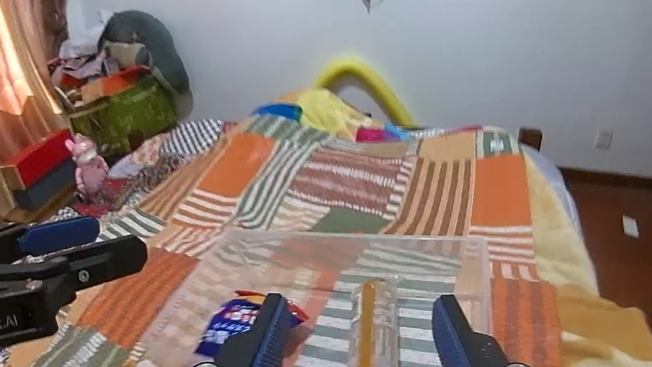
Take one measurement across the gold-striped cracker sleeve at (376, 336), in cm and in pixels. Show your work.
True span: about 3.8 cm
Edges: (351, 336), (399, 336)
Span in pixels = 399 - 351 = 48 px
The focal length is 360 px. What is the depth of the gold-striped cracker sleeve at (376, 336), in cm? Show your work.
Depth = focal length * true span / span in pixels = 360 * 3.8 / 48 = 28.5 cm
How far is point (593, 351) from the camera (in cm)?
23.8
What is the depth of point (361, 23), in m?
1.37
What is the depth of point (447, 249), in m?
0.30
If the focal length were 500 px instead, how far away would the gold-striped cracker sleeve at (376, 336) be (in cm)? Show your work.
Depth = focal length * true span / span in pixels = 500 * 3.8 / 48 = 39.6 cm
